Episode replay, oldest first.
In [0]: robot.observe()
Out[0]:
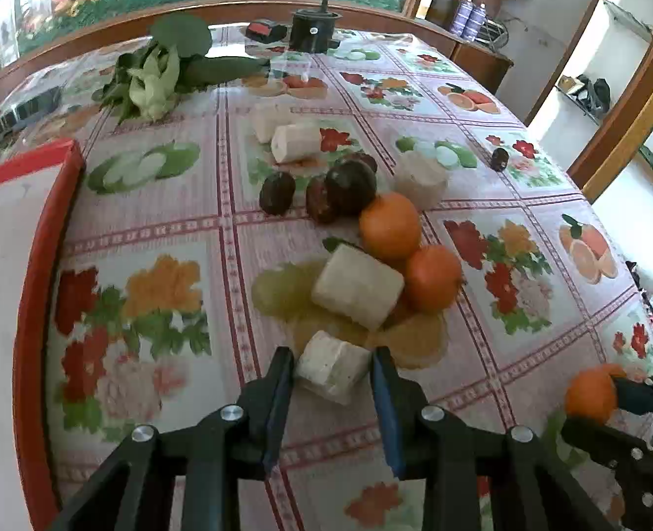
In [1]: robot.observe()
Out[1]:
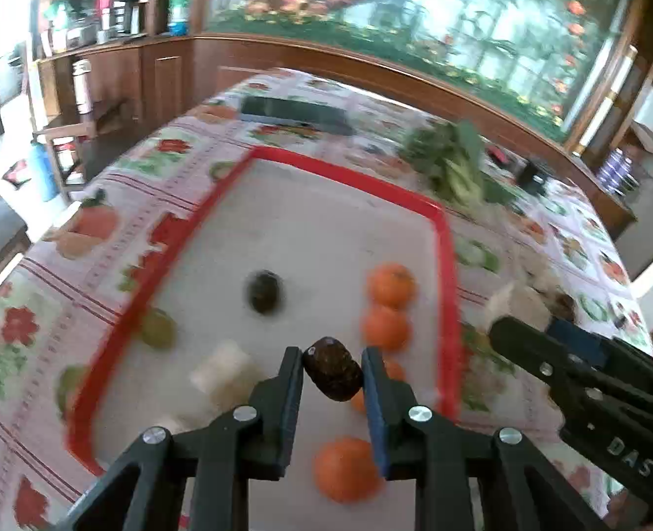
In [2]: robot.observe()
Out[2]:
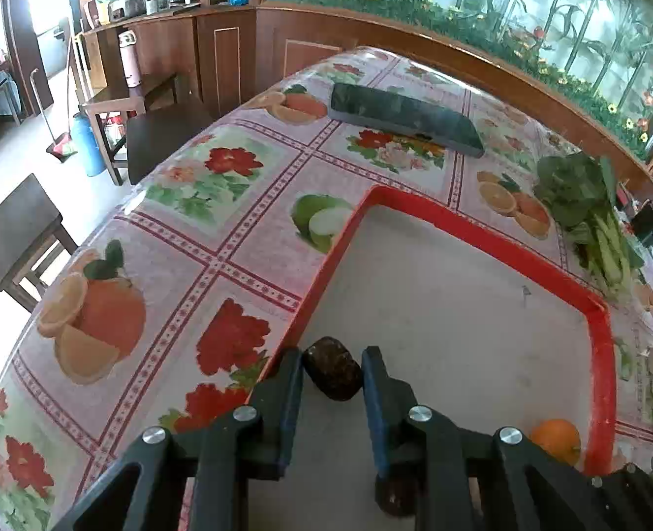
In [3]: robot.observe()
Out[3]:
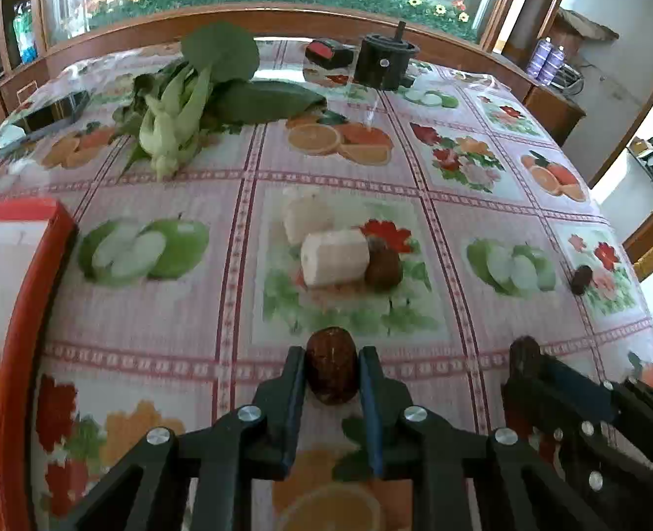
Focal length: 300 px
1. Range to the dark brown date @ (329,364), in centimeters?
About 11.0 centimetres.
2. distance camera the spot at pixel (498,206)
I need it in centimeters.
About 21.4 centimetres.
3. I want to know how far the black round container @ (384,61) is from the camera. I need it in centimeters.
About 27.5 centimetres.
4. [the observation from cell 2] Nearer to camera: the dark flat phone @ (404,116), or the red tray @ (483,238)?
The red tray.
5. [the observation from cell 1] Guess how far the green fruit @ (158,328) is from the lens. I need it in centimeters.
About 15.7 centimetres.
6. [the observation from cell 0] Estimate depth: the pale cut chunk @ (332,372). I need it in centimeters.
About 10.4 centimetres.
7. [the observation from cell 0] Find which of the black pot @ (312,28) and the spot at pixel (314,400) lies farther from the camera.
The black pot @ (312,28).
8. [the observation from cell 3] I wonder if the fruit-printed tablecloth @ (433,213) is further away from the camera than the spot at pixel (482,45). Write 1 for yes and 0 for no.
0
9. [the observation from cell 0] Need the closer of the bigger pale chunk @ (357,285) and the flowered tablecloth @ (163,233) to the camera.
The bigger pale chunk.
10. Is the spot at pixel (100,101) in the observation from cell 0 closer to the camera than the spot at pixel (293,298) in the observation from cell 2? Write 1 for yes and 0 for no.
0
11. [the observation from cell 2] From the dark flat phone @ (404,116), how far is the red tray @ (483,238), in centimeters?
About 16.6 centimetres.
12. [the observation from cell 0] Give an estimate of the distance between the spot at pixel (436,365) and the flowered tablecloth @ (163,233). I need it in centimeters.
About 16.0 centimetres.
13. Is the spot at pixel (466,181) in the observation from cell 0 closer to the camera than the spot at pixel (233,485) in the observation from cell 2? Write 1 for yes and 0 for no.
0
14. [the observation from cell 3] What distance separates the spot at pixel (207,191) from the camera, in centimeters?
About 17.3 centimetres.
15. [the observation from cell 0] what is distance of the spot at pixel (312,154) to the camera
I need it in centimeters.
About 19.6 centimetres.
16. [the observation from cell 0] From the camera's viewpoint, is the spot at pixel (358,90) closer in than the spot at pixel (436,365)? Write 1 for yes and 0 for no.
0
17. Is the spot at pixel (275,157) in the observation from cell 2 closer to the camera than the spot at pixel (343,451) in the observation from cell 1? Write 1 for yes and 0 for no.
0
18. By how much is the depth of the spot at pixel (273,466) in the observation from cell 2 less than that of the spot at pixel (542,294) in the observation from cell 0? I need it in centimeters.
11.6 centimetres.
